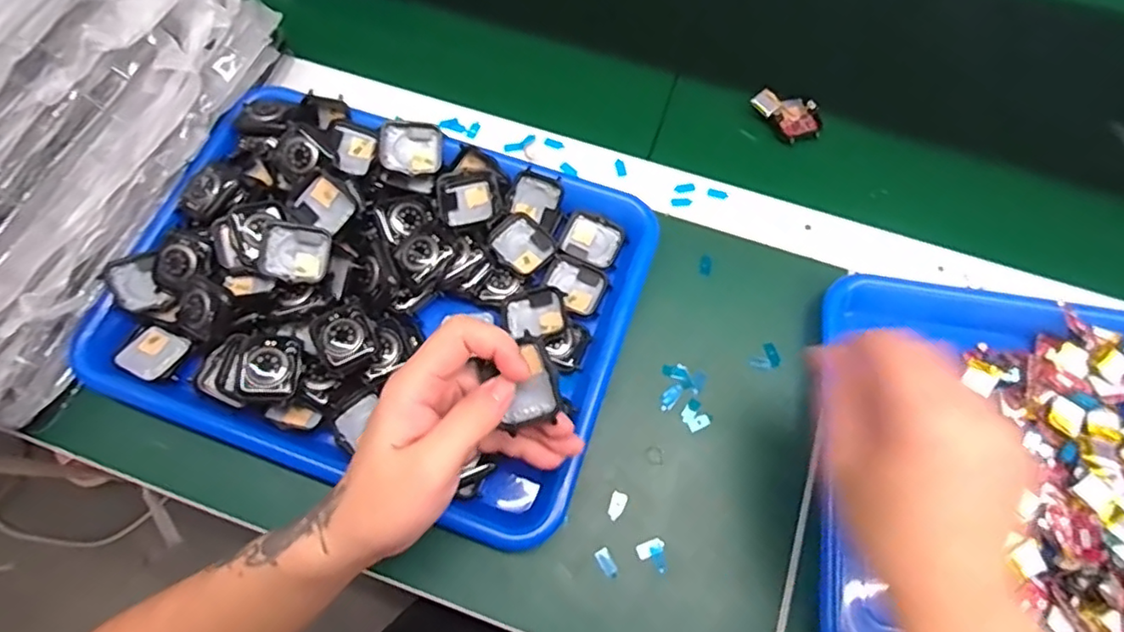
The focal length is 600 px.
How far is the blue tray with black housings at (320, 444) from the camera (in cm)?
41.3
